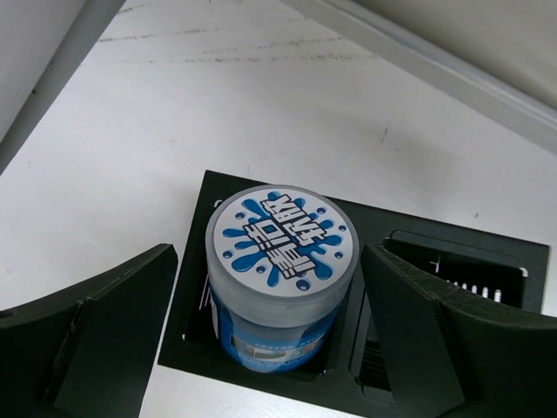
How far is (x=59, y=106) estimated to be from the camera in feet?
1.094

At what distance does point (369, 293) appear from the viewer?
0.454 ft

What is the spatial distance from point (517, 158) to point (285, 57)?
239mm

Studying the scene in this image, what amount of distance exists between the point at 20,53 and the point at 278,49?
0.277 metres

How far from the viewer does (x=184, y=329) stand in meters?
0.179

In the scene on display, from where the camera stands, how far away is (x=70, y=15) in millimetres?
388

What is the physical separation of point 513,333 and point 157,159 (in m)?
0.319

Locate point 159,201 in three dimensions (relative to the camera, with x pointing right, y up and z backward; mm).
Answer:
(-114, 12, -319)

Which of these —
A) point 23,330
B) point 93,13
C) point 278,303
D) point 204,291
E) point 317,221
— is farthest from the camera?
point 93,13

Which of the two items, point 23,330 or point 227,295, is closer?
point 23,330

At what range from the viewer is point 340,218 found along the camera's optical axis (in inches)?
5.98

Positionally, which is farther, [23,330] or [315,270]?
[315,270]

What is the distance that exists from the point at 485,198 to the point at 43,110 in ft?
1.434

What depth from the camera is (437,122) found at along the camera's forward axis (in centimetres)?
31.9

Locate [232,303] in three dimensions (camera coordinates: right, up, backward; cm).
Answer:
(-1.9, -3.5, -13.5)

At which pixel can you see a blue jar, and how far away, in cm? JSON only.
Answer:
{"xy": [280, 279], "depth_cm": 13.0}

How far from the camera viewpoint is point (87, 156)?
327 millimetres

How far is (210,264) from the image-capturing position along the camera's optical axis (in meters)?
0.137
